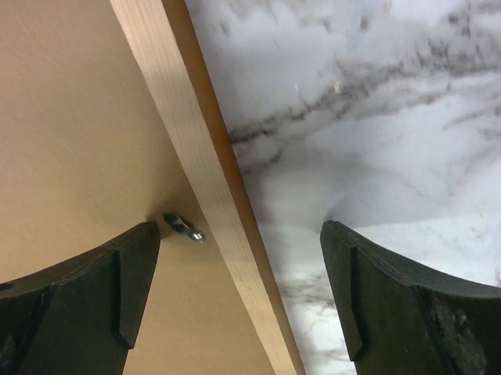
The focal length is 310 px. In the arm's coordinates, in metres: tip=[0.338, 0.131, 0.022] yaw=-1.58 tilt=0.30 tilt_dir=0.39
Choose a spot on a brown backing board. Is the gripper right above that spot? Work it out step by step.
Brown backing board: pixel (89, 162)
Spot straight below the gripper: (240, 229)
Offset right in the picture ≈ -0.070 m
Offset up in the picture ≈ 0.031 m
Picture right, in the arm's axes = (cos(yaw), sin(yaw)) = (cos(-1.58), sin(-1.58)) = (-0.009, -1.000)
Picture up, in the arm's axes = (-sin(yaw), cos(yaw)) = (1.000, -0.009)
Move = offset right × picture right + offset up × picture up = -0.070 × (-0.009, -1.000) + 0.031 × (1.000, -0.009) = (0.032, 0.070) m
New position = tip + move = (0.338, 0.131) + (0.032, 0.070) = (0.370, 0.201) m
Distance to move = √(0.032² + 0.070²) = 0.077 m
Lined up (within 0.02 m)? 0.077 ≥ 0.02, so no
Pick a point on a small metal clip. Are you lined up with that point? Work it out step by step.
Small metal clip: pixel (180, 226)
Spot straight below the gripper: (240, 229)
Offset right in the picture ≈ -0.031 m
Offset up in the picture ≈ -0.003 m
Picture right, in the arm's axes = (cos(yaw), sin(yaw)) = (cos(-1.58), sin(-1.58)) = (-0.009, -1.000)
Picture up, in the arm's axes = (-sin(yaw), cos(yaw)) = (1.000, -0.009)
Move = offset right × picture right + offset up × picture up = -0.031 × (-0.009, -1.000) + (-0.003) × (1.000, -0.009) = (-0.003, 0.031) m
New position = tip + move = (0.338, 0.131) + (-0.003, 0.031) = (0.335, 0.162) m
Distance to move = √((-0.003)² + 0.031²) = 0.031 m
Lined up (within 0.02 m)? 0.031 ≥ 0.02, so no
